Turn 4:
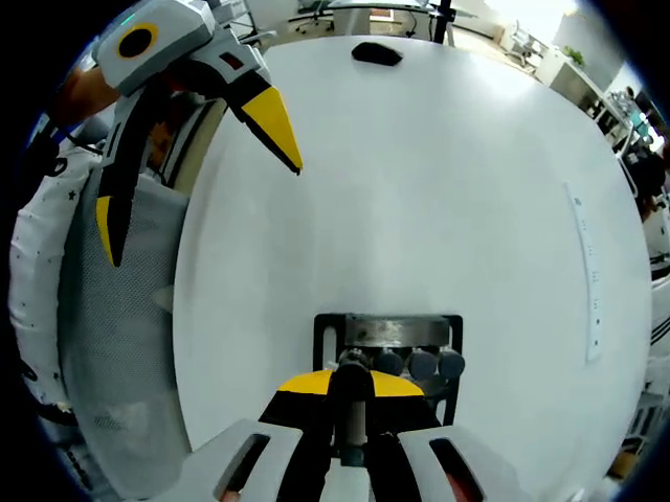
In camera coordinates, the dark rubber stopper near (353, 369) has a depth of 0.117m.
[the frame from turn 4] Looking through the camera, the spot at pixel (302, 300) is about 0.203m away.
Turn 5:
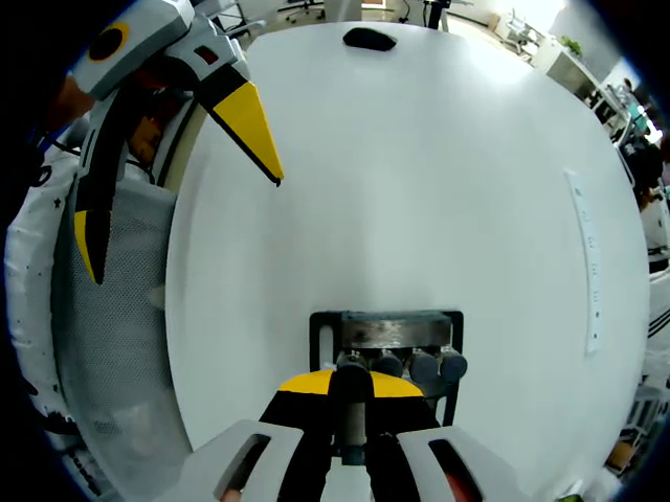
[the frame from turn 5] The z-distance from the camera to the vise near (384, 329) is 0.145m.
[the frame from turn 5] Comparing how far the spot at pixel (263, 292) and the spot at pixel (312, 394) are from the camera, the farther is the spot at pixel (263, 292).
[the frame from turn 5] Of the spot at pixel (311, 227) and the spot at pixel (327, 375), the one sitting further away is the spot at pixel (311, 227).
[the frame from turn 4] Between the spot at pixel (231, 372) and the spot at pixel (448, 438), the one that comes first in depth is the spot at pixel (448, 438).
